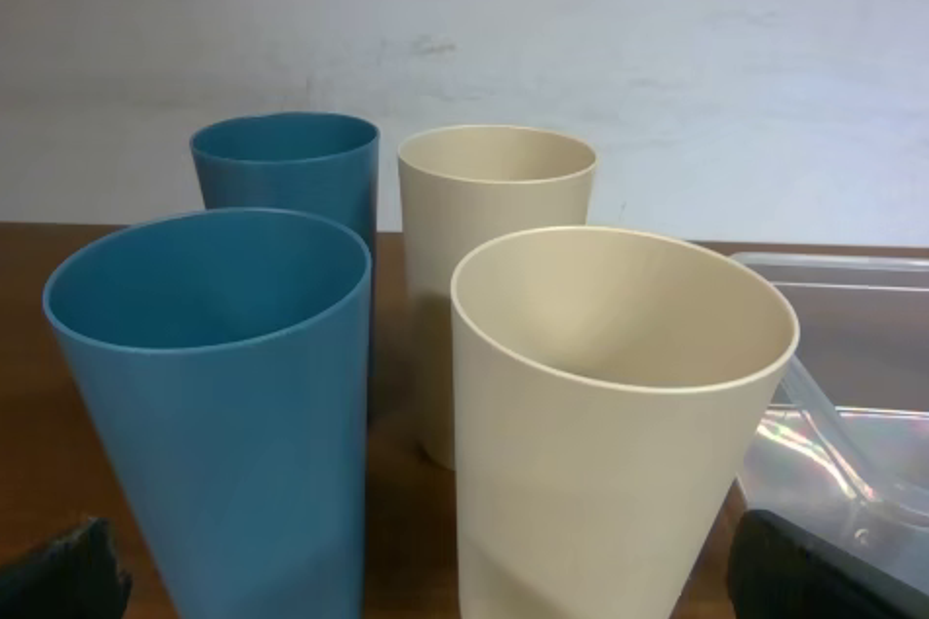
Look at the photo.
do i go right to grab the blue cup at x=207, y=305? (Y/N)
N
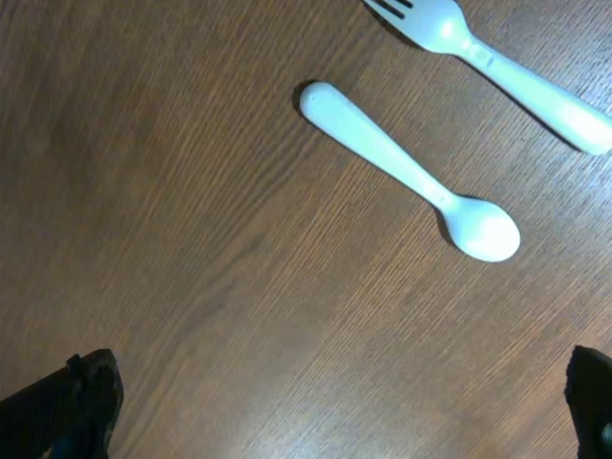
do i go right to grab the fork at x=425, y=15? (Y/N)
Y
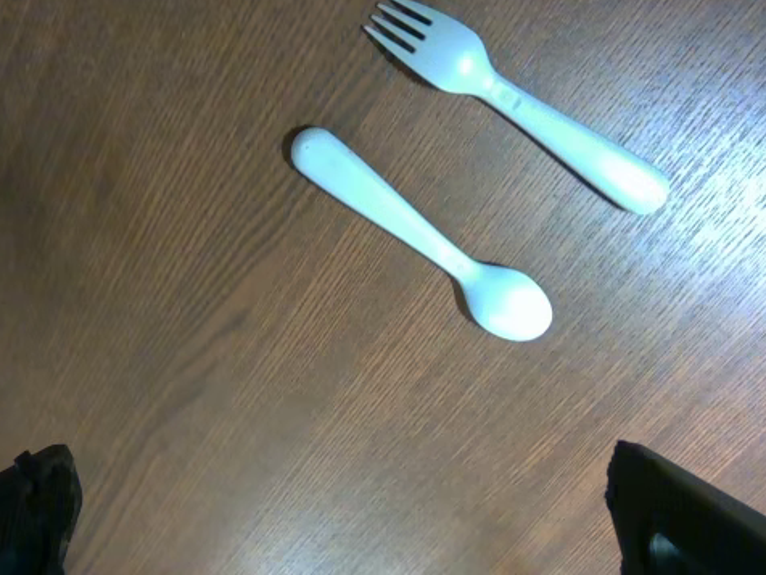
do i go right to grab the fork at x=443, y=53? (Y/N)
Y
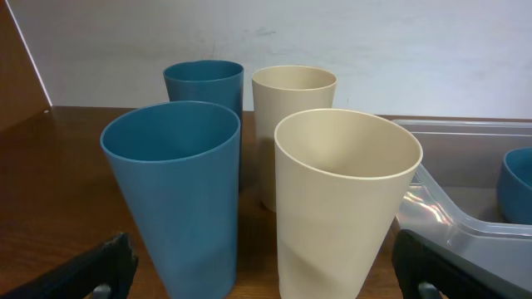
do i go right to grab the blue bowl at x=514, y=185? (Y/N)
Y
